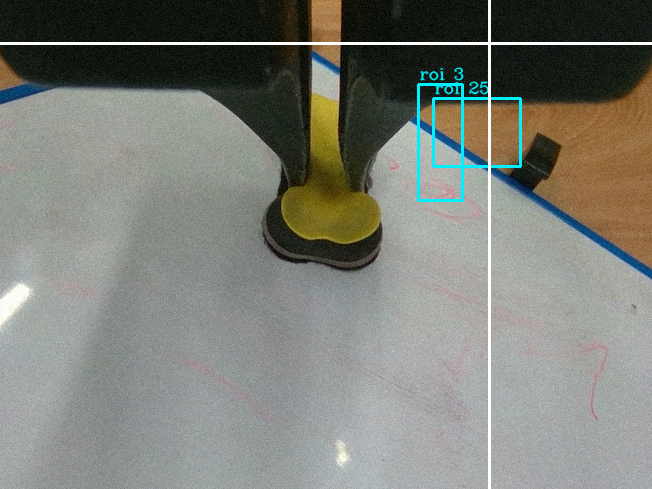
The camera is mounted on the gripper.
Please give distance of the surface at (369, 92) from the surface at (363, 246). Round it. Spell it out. three inches
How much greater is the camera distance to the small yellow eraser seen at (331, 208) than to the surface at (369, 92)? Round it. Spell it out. two inches
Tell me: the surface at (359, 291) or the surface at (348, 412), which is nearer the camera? the surface at (348, 412)
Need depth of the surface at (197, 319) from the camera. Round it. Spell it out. five inches
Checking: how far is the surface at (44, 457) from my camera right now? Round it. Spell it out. four inches
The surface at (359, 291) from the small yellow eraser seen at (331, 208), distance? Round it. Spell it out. one inch
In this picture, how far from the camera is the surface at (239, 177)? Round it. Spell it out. six inches
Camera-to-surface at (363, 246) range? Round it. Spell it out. five inches
